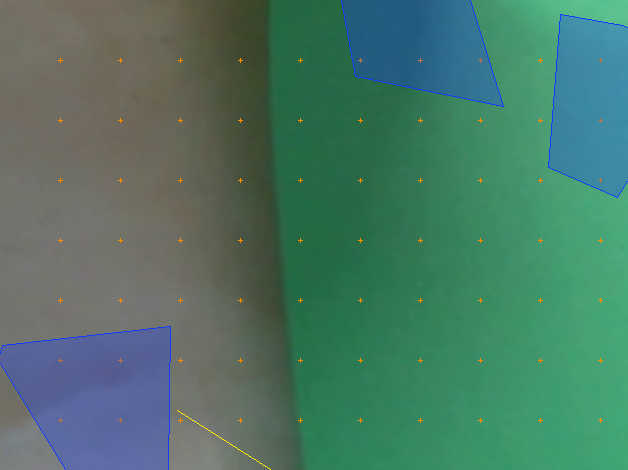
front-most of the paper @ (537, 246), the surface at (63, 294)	the surface at (63, 294)
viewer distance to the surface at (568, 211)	3.9 inches
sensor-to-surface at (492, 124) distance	3.8 inches
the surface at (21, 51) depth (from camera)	3.0 inches
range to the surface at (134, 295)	3.0 inches
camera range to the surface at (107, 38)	3.2 inches
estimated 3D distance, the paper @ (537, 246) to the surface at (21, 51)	2.3 inches
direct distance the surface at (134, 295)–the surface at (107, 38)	1.0 inches
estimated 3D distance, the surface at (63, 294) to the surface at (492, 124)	2.0 inches
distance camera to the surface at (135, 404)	2.9 inches
